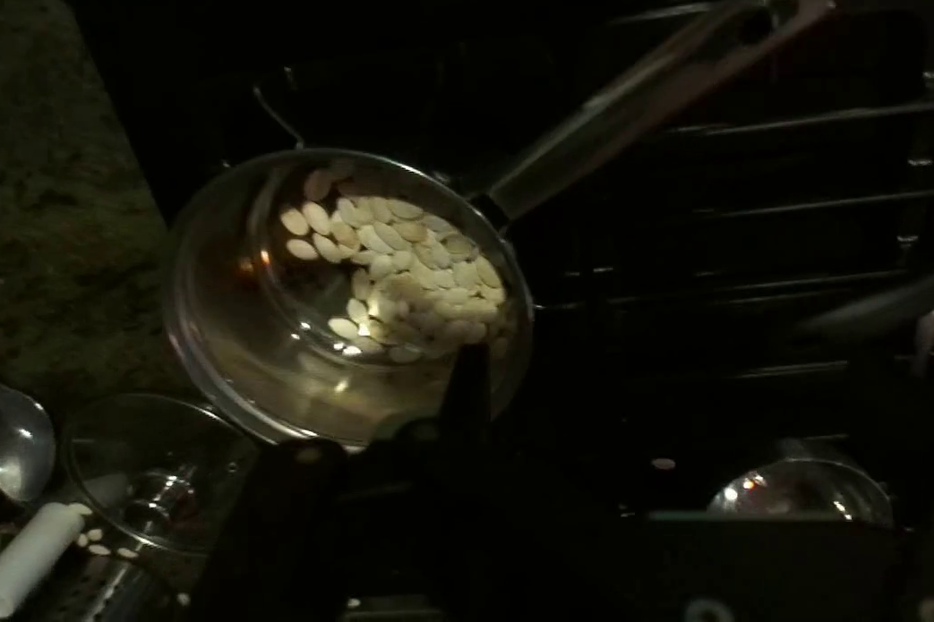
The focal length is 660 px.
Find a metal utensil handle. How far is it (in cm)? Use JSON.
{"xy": [775, 5], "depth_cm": 25.1}
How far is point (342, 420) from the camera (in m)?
0.40
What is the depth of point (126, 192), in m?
0.45
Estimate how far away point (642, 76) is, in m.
0.27
